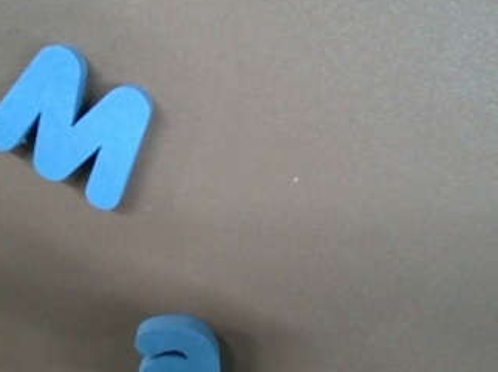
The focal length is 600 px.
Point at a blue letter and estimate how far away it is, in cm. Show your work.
Position in the image: (45, 94)
Endpoints: (12, 86), (136, 157)
Apparent span = sqrt((136 - 12)^2 + (157 - 86)^2) = 143 px
True span: about 3.4 cm
Depth = focal length * true span / apparent span = 600 * 3.4 / 143 = 14.3 cm
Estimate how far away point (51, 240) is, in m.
0.164
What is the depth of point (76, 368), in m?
0.174
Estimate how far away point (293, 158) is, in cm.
15.5
